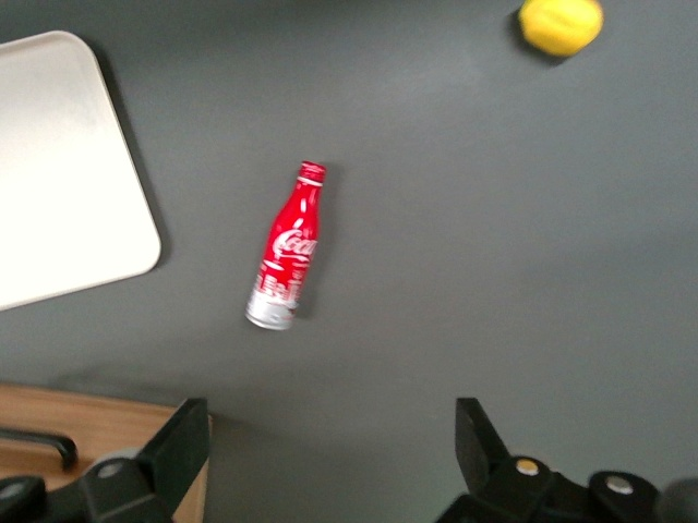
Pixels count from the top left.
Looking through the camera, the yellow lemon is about 16.0 in away.
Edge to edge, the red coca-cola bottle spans 1.9 in.
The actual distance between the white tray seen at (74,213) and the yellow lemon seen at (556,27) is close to 21.9 in.
